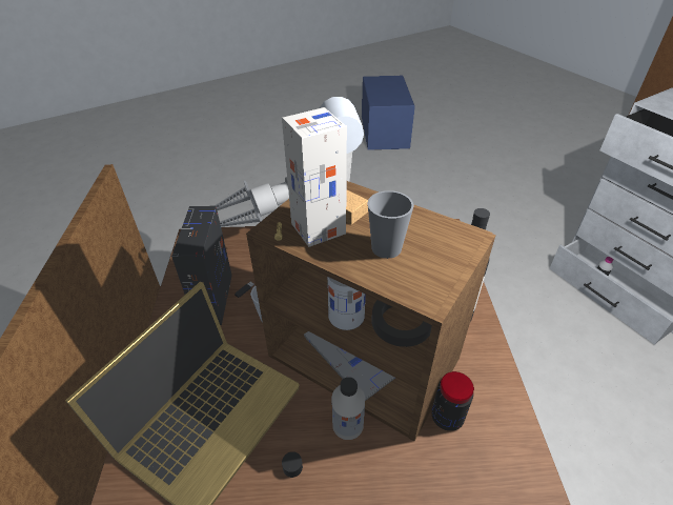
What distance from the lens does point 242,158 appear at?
2.862 metres

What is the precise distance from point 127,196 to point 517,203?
214.8 centimetres

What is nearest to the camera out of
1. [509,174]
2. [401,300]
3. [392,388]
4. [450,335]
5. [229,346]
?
[401,300]

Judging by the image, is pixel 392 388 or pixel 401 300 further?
pixel 392 388

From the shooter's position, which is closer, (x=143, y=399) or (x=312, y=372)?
(x=143, y=399)

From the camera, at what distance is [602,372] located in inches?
67.72

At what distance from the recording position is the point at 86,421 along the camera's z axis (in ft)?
2.485

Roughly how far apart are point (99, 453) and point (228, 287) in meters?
0.479

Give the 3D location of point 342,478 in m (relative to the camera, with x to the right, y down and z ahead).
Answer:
(0.010, 0.400, 0.818)

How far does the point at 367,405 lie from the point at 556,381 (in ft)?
3.614

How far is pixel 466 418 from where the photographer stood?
0.899m

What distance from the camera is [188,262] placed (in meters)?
0.932

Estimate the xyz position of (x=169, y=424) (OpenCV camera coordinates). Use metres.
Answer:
(-0.318, 0.328, 0.880)

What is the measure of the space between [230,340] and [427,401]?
0.465m

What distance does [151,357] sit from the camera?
84.2 centimetres

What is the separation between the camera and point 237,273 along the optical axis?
119.8 cm

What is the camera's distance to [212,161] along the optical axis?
2838 mm
